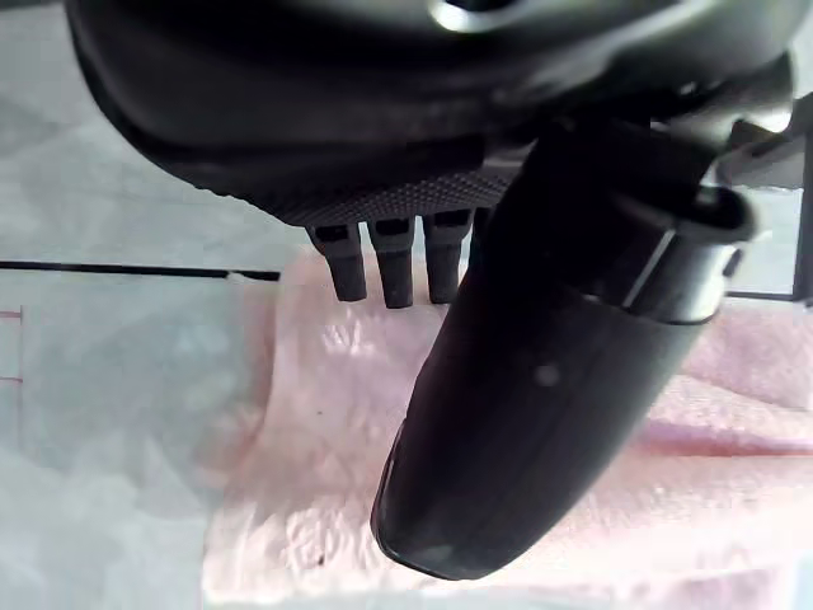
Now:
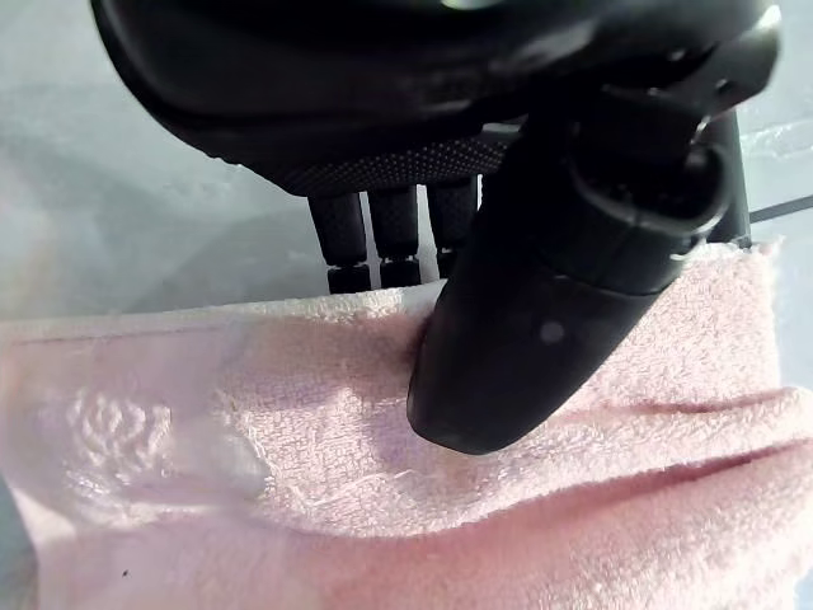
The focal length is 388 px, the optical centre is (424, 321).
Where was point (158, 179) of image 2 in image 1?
hidden
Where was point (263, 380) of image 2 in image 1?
hidden
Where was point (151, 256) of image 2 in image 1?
hidden
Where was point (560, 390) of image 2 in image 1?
on the gripper
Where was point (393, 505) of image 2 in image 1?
hidden
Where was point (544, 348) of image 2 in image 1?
on the gripper
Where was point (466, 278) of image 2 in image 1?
on the gripper
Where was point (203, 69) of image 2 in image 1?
on the gripper
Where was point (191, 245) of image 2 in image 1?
hidden
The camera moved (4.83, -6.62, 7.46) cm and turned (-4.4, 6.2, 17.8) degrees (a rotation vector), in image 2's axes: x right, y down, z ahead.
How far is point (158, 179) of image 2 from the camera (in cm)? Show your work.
Match in image 1: hidden, so can't triangulate
Estimated depth ≈ 21.2 cm
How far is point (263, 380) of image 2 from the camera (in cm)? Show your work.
Match in image 1: hidden, so can't triangulate
Estimated depth ≈ 10.9 cm
